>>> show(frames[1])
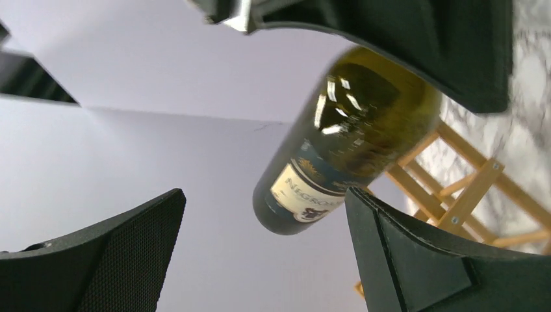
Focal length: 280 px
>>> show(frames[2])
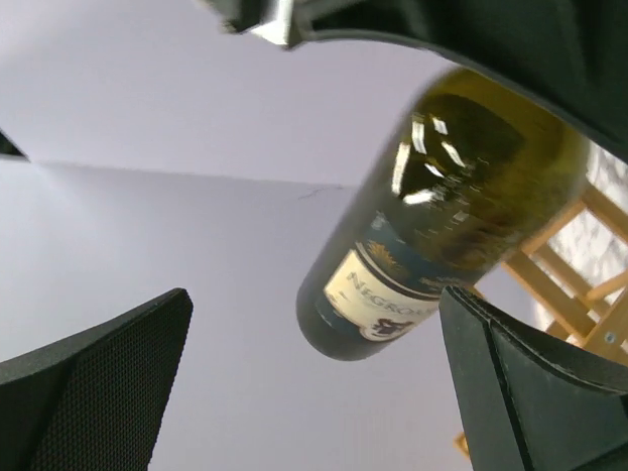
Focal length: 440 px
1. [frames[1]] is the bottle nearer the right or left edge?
right
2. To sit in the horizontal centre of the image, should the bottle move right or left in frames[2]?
left
